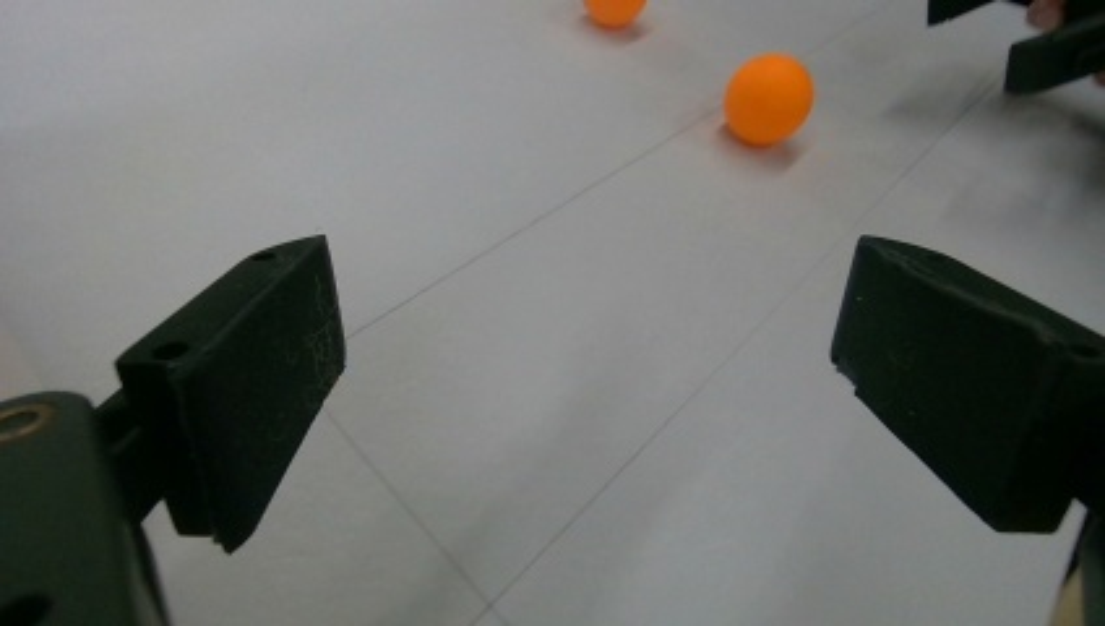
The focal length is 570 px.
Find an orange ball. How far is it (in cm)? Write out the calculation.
Pixel: (770, 95)
Opposite edges: (740, 70), (797, 127)
Apparent size = √((797 - 740)² + (127 - 70)²) = 81 px
Actual size ≈ 3.7 cm
Distance = focal length · actual size / apparent size = 570 · 3.7 / 81 = 26.0 cm
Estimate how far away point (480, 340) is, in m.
0.191
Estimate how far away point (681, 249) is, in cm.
22.9
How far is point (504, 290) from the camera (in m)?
0.205
